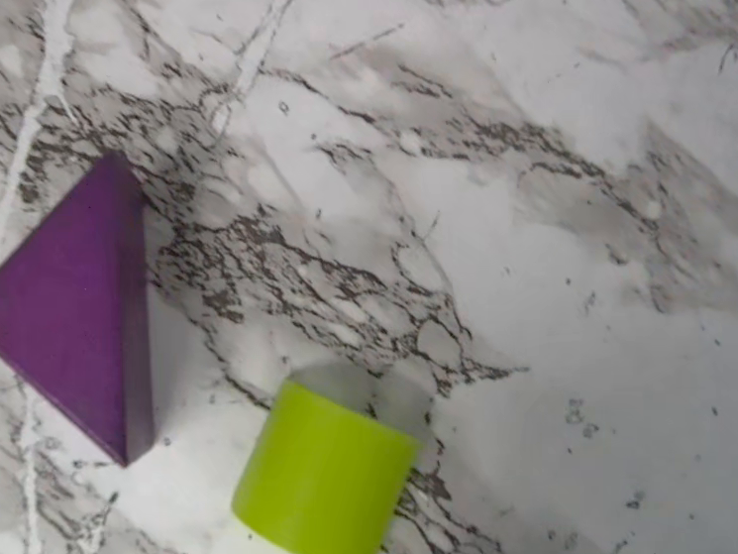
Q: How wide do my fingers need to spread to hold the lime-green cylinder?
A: 3.3 cm
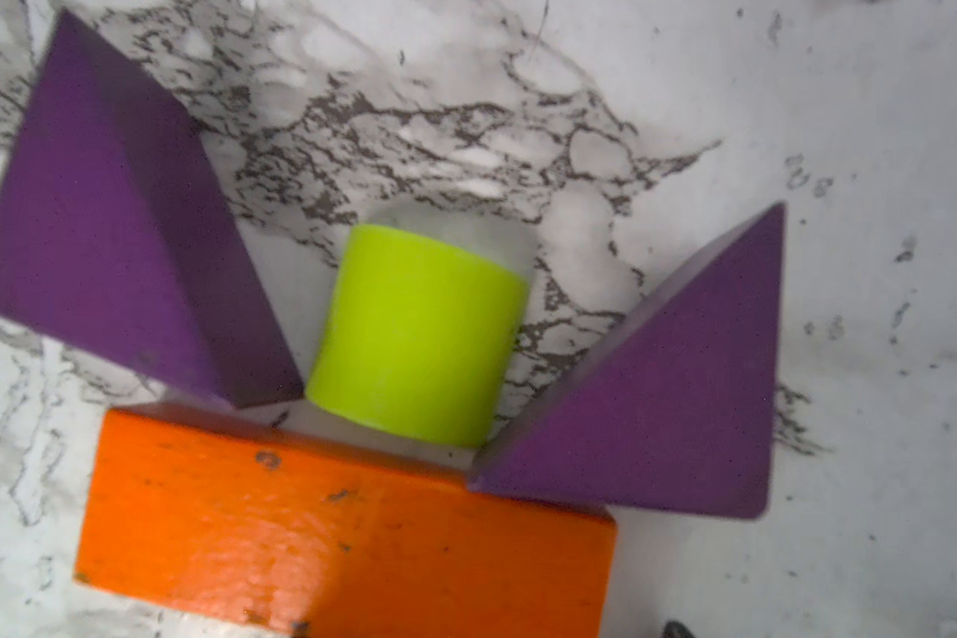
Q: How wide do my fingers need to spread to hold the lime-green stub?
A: 3.1 cm
